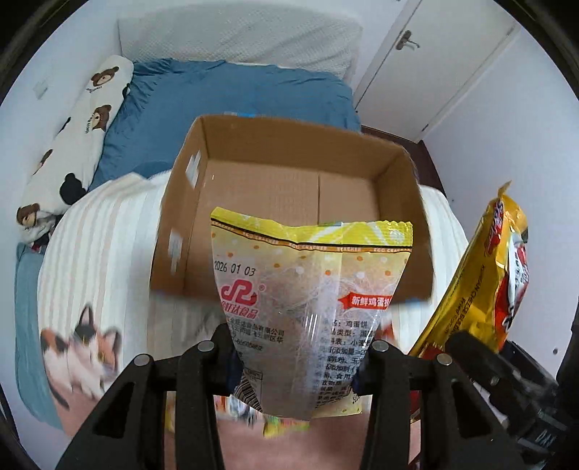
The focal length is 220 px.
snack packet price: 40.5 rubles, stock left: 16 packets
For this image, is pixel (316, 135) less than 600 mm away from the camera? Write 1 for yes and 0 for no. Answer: 1
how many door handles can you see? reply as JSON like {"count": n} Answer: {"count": 1}
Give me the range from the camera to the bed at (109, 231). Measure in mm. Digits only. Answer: 275
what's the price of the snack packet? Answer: The snack packet costs 40.5 rubles.
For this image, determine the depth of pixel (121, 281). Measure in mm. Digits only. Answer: 266
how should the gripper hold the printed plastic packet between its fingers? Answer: Pinch it gently but securely so the packet doesn't slip or its contents get crushed.
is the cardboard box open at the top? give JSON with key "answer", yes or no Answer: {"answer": "yes"}
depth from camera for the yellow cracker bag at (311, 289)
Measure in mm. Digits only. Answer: 78
